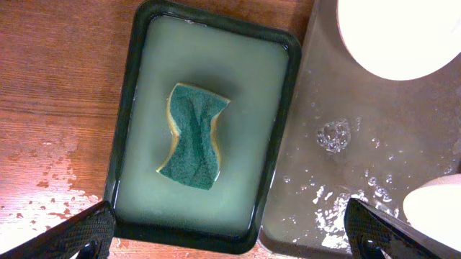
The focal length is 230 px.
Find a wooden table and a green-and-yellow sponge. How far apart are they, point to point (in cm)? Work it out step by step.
Wooden table: pixel (50, 173), depth ≈ 28.9 cm
Green-and-yellow sponge: pixel (190, 137), depth ≈ 27.5 cm
Offset in the image plane ≈ 18.4 cm
Depth offset = 28.9 - 27.5 = 1.4 cm
Straight-line distance = √(offset in the image plane² + depth offset²) = √(18.4² + 1.4²) = 18.5 cm
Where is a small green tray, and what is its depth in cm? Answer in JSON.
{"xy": [130, 129], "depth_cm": 29.1}
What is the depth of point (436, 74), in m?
0.331
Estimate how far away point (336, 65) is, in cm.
31.4
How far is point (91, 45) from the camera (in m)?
0.281
